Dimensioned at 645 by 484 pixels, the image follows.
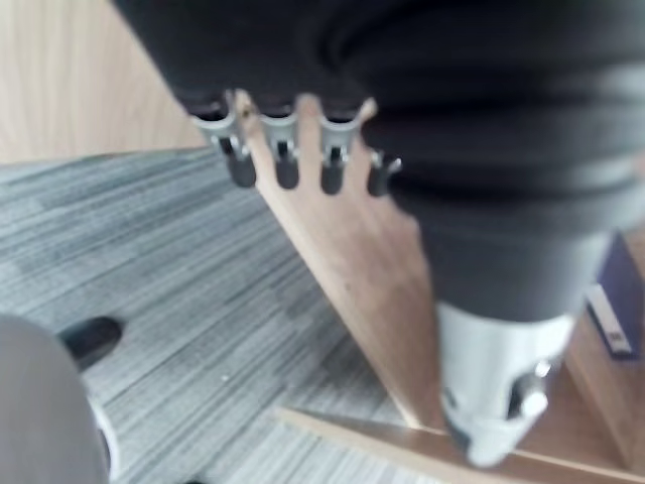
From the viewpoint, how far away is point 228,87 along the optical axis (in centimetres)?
7.3

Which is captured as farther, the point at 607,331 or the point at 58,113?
the point at 607,331

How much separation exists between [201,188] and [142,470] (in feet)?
1.663

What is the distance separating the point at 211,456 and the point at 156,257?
0.368 metres

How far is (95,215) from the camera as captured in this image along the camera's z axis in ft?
1.718

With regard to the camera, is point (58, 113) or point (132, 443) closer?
point (58, 113)

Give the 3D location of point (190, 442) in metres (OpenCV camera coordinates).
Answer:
(-0.241, 0.333, 0.526)

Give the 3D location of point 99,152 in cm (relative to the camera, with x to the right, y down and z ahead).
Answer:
(-37.8, -15.8, 49.9)

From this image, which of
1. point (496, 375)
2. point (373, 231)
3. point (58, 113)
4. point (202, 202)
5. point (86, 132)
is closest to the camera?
point (496, 375)

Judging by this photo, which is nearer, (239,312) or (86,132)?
(86,132)

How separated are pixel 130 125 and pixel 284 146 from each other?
1.477 feet

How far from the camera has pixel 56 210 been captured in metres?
0.496

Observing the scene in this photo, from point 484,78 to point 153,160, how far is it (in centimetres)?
68.8

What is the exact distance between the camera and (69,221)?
0.501 m

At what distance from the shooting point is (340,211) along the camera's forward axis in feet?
2.539

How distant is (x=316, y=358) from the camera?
2.309 feet

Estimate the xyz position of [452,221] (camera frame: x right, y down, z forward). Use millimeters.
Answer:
(21, -5, 52)

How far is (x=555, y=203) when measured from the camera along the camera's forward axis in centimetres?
4.2

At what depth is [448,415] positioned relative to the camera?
69 mm

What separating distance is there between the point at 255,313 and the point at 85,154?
401 mm

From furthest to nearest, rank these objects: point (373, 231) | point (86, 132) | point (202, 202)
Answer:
1. point (373, 231)
2. point (202, 202)
3. point (86, 132)

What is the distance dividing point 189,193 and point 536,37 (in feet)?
2.217

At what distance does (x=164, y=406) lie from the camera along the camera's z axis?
517 millimetres
